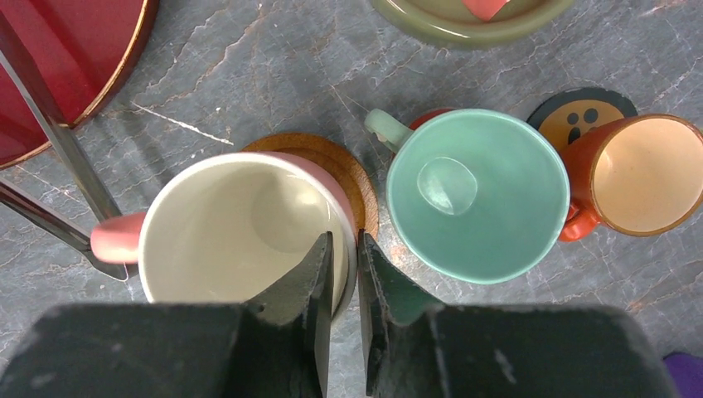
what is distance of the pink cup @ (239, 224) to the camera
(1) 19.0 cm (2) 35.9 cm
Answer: 1
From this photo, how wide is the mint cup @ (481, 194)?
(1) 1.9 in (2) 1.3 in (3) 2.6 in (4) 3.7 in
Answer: 4
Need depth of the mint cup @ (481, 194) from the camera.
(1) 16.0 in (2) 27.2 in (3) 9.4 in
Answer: 3
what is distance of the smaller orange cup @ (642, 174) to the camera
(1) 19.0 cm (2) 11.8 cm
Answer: 1
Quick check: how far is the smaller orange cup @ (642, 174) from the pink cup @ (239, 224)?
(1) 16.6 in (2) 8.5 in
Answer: 2
